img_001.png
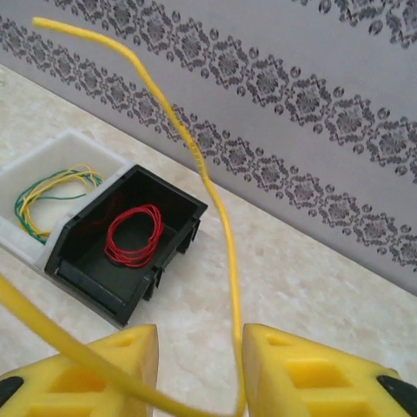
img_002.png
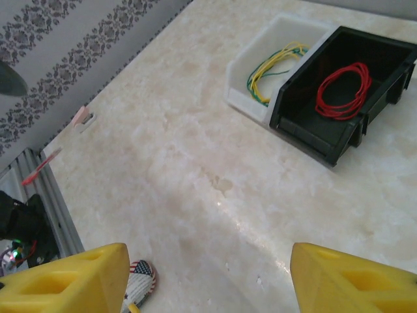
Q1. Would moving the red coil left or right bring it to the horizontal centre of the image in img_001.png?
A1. Right.

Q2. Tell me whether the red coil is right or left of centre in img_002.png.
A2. Right.

